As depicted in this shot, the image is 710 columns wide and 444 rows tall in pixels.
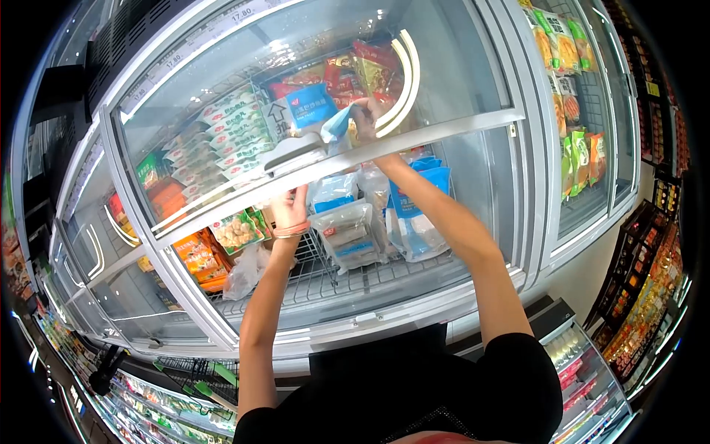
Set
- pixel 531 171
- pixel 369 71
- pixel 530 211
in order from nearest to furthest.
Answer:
pixel 531 171 < pixel 530 211 < pixel 369 71

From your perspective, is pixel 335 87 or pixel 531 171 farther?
pixel 335 87

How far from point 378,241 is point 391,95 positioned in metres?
0.423

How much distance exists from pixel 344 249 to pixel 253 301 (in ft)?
1.220

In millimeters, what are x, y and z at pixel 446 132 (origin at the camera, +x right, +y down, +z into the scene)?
(122, -115, 259)

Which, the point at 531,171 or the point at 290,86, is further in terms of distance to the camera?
the point at 290,86

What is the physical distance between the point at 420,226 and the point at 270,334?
415 mm

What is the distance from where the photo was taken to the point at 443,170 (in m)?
0.454

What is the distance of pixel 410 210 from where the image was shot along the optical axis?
1.615ft

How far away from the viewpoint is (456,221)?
0.306m

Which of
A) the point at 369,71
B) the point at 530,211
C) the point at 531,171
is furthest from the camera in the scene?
the point at 369,71

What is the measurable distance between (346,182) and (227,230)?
44.6cm

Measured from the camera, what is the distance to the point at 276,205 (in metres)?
0.368

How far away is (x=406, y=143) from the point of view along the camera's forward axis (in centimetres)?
26.3

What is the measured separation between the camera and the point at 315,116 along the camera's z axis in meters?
0.577

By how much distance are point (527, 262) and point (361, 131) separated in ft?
1.366

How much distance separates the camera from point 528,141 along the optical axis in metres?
0.265

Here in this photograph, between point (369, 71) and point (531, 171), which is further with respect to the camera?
point (369, 71)

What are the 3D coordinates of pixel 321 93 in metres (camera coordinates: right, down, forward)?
(-0.081, -0.347, 0.545)

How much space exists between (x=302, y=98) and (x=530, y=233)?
641 mm

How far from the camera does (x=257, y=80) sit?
517 millimetres

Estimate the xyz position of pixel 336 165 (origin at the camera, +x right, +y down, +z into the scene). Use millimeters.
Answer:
(-18, -70, 280)

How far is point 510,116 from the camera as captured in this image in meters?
0.247
